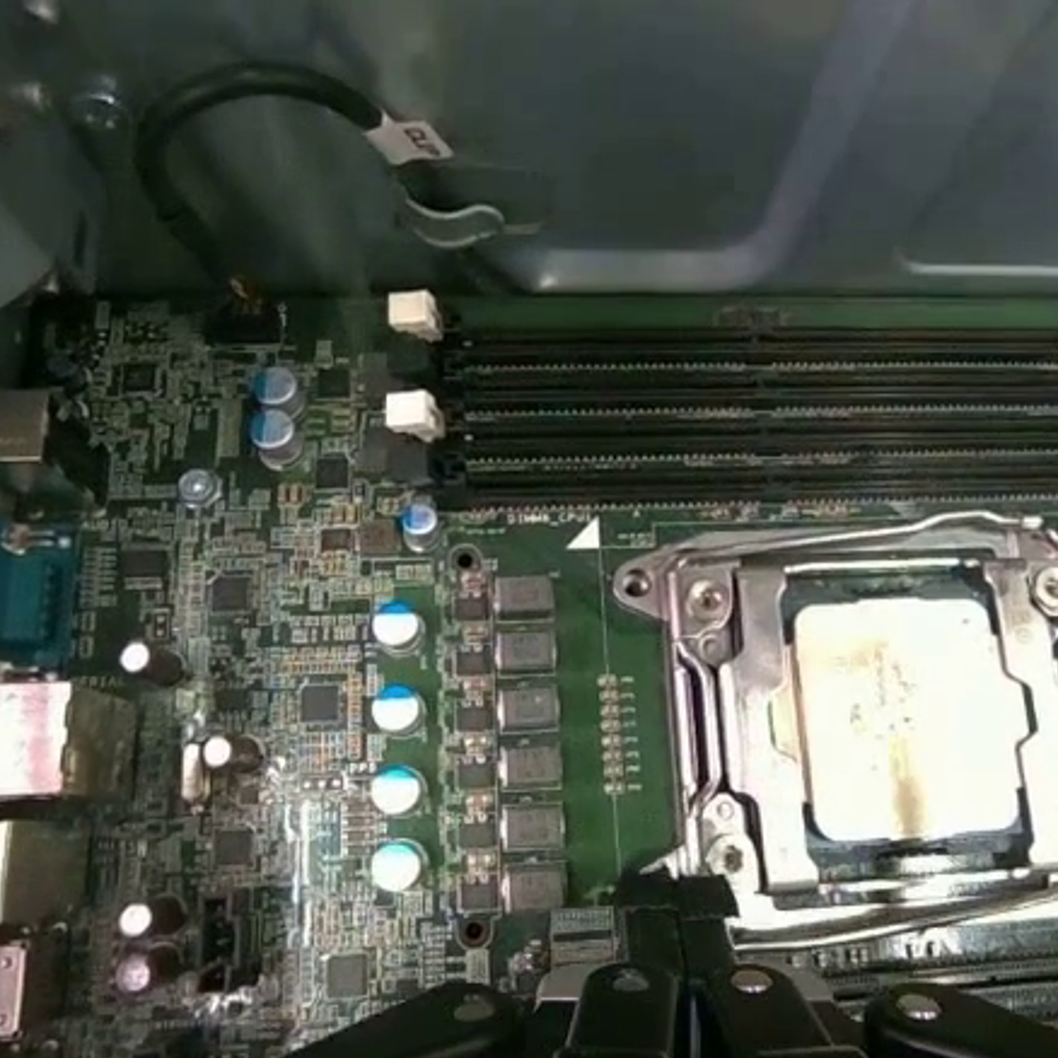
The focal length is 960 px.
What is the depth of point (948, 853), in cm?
17.4
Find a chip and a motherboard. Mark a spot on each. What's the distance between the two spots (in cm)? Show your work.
Chip: at (525, 708), depth ~ 17.1 cm
Motherboard: at (464, 665), depth ~ 17.9 cm
Offset across the image ~ 1.4 cm
Depth offset = 17.9 - 17.1 = 0.8 cm
Total distance = sqrt(offset across the image**2 + depth offset**2) = sqrt(1.4**2 + 0.8**2) = 1.6 cm
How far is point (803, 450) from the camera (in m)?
0.197
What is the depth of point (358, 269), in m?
0.191
